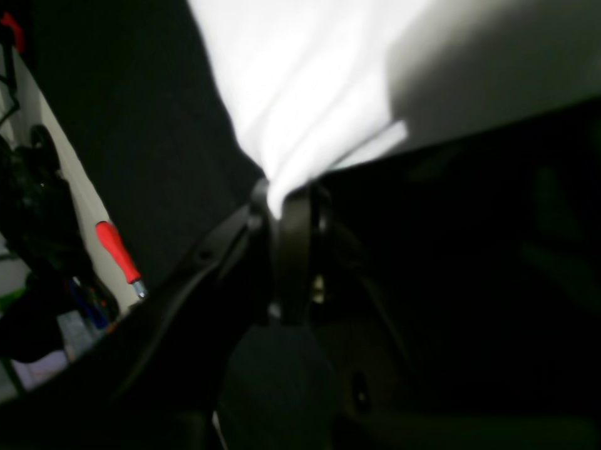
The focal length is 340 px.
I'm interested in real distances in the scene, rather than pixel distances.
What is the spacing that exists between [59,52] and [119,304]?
0.336 m

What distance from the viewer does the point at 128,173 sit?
29.9 cm

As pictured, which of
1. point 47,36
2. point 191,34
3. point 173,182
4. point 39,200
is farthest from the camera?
point 39,200

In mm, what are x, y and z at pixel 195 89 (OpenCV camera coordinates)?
(-60, -77, 192)

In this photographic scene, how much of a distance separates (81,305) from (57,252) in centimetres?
13.7

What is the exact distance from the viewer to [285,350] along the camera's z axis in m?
0.213

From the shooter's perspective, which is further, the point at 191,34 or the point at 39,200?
the point at 39,200

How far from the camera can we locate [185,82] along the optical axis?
19.7cm

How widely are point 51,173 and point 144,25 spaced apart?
0.394 m

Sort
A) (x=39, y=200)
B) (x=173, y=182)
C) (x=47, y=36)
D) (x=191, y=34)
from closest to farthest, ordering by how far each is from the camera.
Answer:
(x=191, y=34), (x=173, y=182), (x=47, y=36), (x=39, y=200)

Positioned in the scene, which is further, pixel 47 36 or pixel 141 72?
pixel 47 36

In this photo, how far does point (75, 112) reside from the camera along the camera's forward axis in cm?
35.0

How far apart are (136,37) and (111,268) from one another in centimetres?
34.1

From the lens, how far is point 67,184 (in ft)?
1.590

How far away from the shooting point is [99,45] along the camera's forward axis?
0.851 ft

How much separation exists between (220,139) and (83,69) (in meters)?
0.207

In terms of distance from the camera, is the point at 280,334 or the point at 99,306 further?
the point at 99,306

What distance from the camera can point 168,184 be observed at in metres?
0.251

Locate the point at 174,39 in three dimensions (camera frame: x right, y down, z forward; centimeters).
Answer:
(-7.2, -10.6, 19.2)

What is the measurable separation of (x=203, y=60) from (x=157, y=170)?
10.8 cm

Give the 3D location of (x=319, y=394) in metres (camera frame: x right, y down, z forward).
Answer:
(0.011, 0.101, 0.203)

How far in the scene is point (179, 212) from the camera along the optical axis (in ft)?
0.823

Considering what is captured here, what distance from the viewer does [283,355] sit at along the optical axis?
21.6cm
